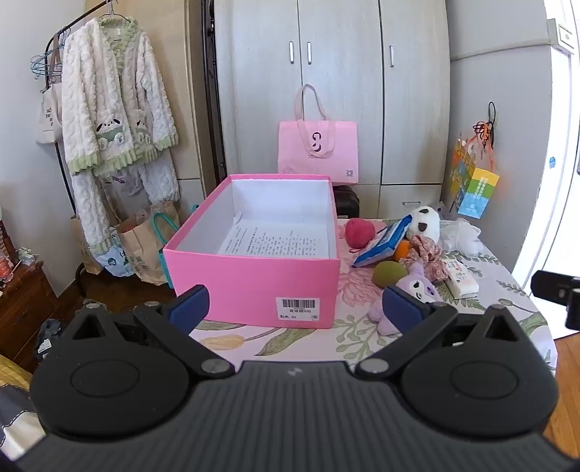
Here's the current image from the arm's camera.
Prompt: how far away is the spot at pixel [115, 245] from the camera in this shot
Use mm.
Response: ~1088 mm

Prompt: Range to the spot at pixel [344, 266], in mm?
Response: ~440 mm

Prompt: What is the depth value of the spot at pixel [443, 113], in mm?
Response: ~1037 mm

